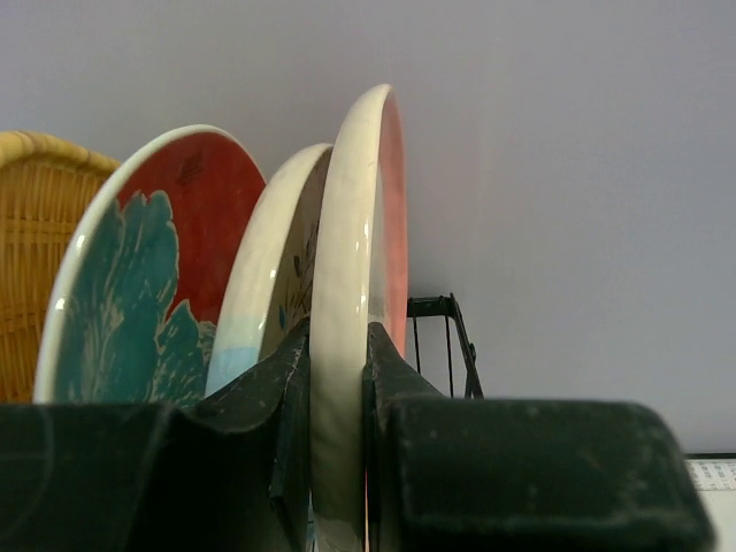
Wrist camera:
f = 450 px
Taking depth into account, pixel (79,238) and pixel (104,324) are 4 cm apart.
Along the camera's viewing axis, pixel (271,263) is 13 cm out.
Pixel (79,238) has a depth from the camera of 13 cm.
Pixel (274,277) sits 13 cm from the camera.
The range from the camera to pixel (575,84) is 24 cm.
